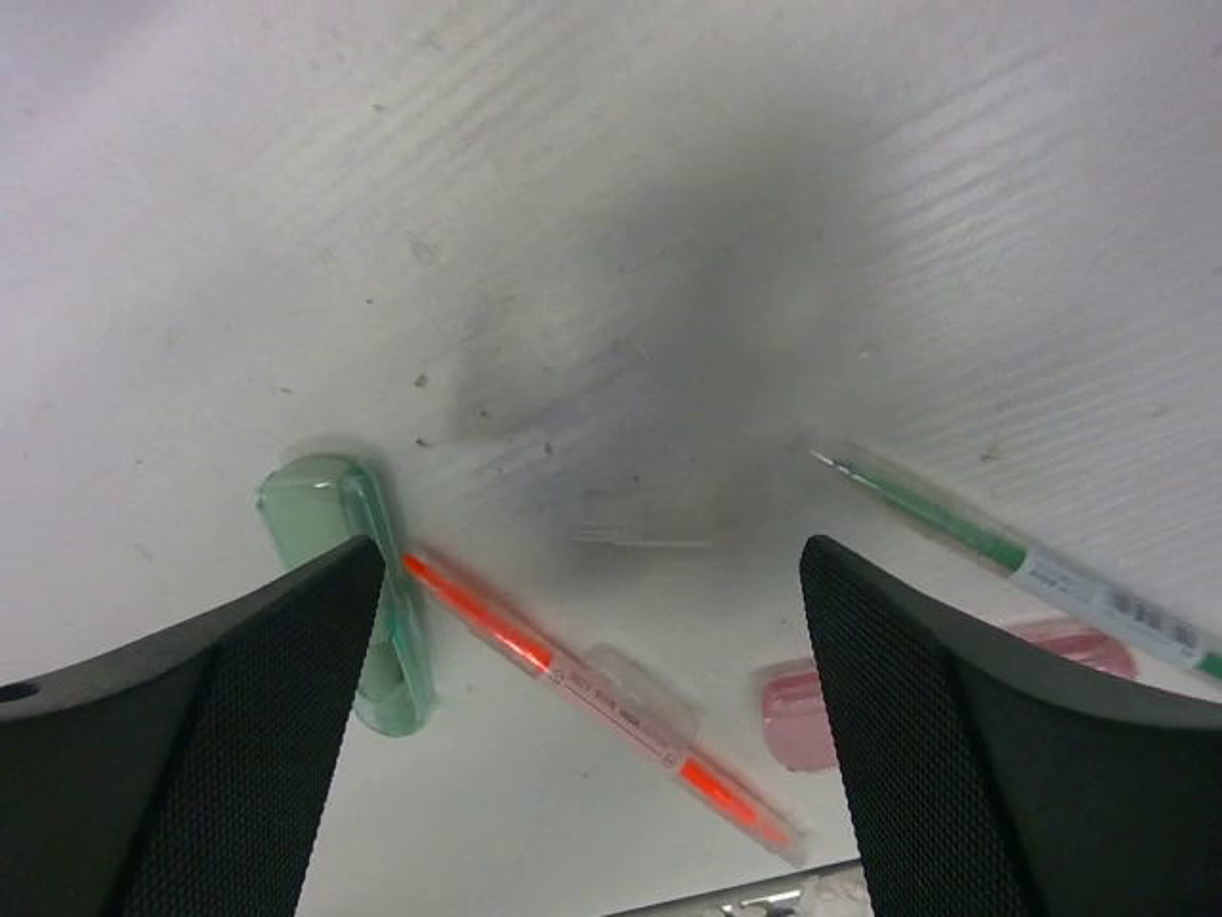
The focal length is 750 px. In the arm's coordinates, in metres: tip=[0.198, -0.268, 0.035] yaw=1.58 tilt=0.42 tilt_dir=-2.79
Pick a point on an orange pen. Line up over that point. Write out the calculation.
Orange pen: at (587, 688)
Where the gripper would land: (605, 514)
Error right in the image ≈ -0.004 m
Error up in the image ≈ -0.051 m
Image right, in the arm's axes = (cos(yaw), sin(yaw)) = (cos(1.58), sin(1.58)) = (-0.009, 1.000)
Image up, in the arm's axes = (-sin(yaw), cos(yaw)) = (-1.000, -0.009)
Move = error right · image right + error up · image up = -0.004 · (-0.009, 1.000) + (-0.051) · (-1.000, -0.009) = (0.051, -0.004) m
Target = tip + move = (0.198, -0.268) + (0.051, -0.004) = (0.249, -0.272) m
Distance to move = √(0.051² + (-0.004)²) = 0.051 m
Lined up to begin with (within 0.02 m)? 0.051 ≥ 0.02, so no
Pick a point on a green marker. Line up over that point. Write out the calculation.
Green marker: at (1058, 581)
Where the gripper would land: (605, 514)
Error right in the image ≈ 0.102 m
Error up in the image ≈ -0.007 m
Image right, in the arm's axes = (cos(yaw), sin(yaw)) = (cos(1.58), sin(1.58)) = (-0.009, 1.000)
Image up, in the arm's axes = (-sin(yaw), cos(yaw)) = (-1.000, -0.009)
Move = error right · image right + error up · image up = 0.102 · (-0.009, 1.000) + (-0.007) · (-1.000, -0.009) = (0.006, 0.102) m
Target = tip + move = (0.198, -0.268) + (0.006, 0.102) = (0.204, -0.166) m
Distance to move = √(0.006² + 0.102²) = 0.102 m
Lined up to begin with (within 0.02 m)? 0.102 ≥ 0.02, so no
